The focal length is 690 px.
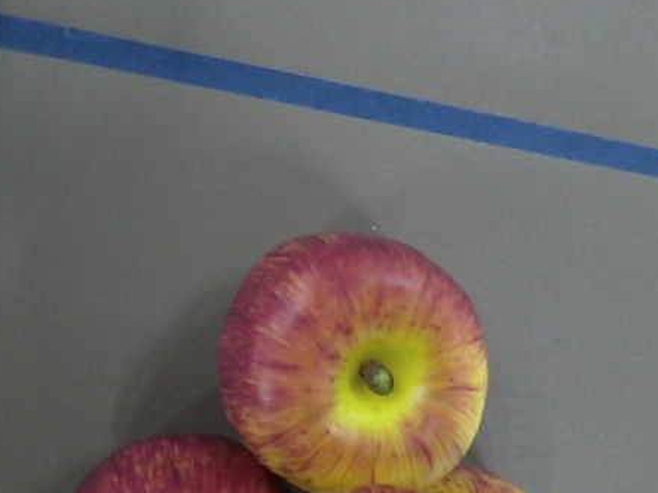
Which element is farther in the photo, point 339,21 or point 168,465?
point 339,21

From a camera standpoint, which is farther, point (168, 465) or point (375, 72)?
point (375, 72)

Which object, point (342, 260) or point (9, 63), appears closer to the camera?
point (342, 260)

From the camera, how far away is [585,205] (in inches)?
9.20

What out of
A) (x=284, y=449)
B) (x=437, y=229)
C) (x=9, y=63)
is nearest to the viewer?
(x=284, y=449)

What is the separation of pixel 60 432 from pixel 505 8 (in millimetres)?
193

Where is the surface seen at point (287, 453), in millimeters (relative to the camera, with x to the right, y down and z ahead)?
(-10, 48, 161)

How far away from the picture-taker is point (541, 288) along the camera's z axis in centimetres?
23.2

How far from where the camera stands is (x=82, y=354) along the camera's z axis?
0.206m

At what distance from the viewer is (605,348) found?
0.237 meters

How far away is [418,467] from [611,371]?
105 millimetres

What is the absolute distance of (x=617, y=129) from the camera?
0.235 metres

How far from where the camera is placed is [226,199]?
0.695 feet

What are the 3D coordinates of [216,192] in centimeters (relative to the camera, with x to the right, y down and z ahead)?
(-3.5, -1.7, 21.1)

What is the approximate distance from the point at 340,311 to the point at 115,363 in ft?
0.276

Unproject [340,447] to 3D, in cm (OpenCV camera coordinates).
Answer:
(0.3, 4.7, 16.2)

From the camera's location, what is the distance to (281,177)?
0.704 feet

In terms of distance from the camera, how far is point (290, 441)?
0.526ft

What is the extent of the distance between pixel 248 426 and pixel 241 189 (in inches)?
3.07

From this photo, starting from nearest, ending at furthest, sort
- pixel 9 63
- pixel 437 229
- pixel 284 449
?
1. pixel 284 449
2. pixel 9 63
3. pixel 437 229

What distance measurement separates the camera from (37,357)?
8.03 inches

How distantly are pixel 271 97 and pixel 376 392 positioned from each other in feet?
0.322

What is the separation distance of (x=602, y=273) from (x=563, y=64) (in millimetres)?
72
